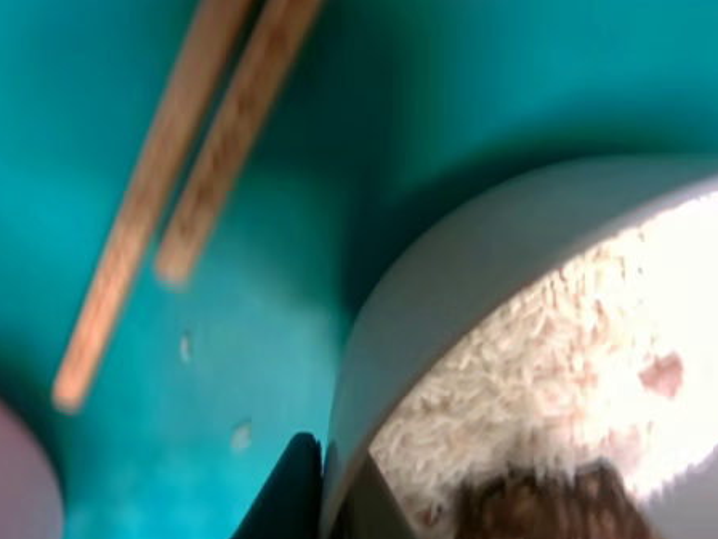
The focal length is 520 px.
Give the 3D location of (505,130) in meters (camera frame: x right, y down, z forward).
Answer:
(0.028, -0.026, 0.101)

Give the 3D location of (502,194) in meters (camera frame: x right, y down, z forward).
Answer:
(0.027, -0.014, 0.102)

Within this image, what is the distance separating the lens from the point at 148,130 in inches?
3.75

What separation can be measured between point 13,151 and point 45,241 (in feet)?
0.062

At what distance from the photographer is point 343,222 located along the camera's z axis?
10.7 centimetres

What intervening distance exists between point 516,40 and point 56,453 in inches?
5.70

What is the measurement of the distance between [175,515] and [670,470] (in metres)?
0.130

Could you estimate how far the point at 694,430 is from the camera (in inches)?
4.96

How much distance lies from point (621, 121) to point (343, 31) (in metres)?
0.055

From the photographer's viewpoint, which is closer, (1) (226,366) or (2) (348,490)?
(2) (348,490)

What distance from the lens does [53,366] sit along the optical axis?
119 mm

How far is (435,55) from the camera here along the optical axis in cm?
9.4

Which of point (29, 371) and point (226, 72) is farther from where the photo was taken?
point (29, 371)

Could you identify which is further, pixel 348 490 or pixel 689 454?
pixel 689 454

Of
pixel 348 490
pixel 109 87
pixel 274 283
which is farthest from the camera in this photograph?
pixel 274 283

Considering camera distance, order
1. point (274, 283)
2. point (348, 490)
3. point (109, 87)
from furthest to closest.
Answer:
point (274, 283), point (109, 87), point (348, 490)

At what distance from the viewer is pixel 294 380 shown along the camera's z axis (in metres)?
0.125

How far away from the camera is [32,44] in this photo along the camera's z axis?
0.087 m

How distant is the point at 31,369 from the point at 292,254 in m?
0.070

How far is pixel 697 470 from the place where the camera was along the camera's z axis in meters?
0.128

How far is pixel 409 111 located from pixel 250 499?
11.1 cm

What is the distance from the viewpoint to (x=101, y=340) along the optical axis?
115mm

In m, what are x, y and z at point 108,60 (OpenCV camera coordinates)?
(-0.045, -0.037, 0.089)
